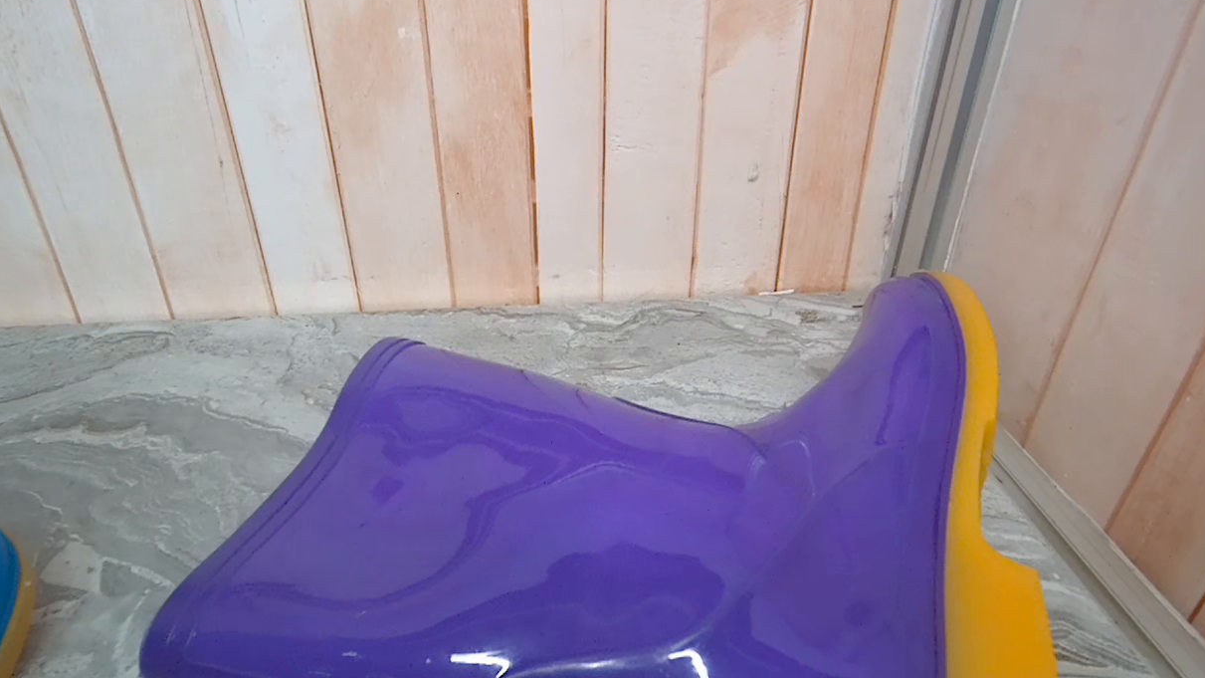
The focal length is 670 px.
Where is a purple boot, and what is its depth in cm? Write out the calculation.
Pixel: (526, 555)
Edges: (142, 649), (988, 547)
Size in the image = sqrt((988 - 142)^2 + (649 - 547)^2) = 852 px
Physical size ≈ 27.5 cm
Depth = focal length * physical size / size in the image = 670 * 27.5 / 852 = 21.6 cm
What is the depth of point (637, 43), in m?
0.435
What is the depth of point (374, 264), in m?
0.494
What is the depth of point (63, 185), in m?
0.458
